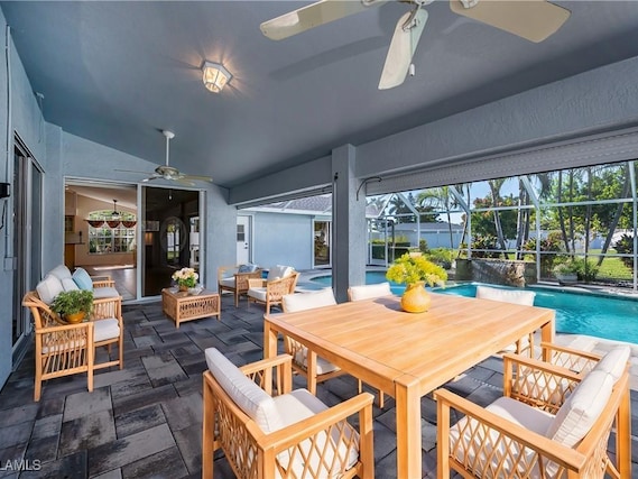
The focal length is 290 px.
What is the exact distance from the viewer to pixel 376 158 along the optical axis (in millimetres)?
3911

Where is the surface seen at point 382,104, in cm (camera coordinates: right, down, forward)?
(69, -145, 307)

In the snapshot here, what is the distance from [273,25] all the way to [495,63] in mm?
1907

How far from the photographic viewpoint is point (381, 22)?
2096 millimetres

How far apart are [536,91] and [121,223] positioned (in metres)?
13.8

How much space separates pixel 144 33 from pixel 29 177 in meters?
2.79

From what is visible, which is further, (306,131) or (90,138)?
(90,138)

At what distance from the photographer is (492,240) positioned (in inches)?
310

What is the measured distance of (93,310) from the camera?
8.99 feet

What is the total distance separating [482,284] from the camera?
8.03 meters

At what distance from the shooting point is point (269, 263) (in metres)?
10.2

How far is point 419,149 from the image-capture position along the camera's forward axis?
3.38m

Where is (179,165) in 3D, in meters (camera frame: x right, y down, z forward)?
(-2.87, -1.53, 5.95)

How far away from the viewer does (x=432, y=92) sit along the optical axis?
109 inches

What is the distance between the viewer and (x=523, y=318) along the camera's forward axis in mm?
1890

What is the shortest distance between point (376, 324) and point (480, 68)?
2294 millimetres

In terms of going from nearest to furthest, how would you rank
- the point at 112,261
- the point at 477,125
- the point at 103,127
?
the point at 477,125 → the point at 103,127 → the point at 112,261

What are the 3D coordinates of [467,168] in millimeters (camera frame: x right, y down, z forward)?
(1677, -796, 3202)

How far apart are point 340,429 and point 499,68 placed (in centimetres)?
287

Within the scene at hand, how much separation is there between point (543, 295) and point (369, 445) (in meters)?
7.75

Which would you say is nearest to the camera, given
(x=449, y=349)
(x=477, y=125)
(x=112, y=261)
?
(x=449, y=349)

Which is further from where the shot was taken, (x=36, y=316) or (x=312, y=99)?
(x=312, y=99)
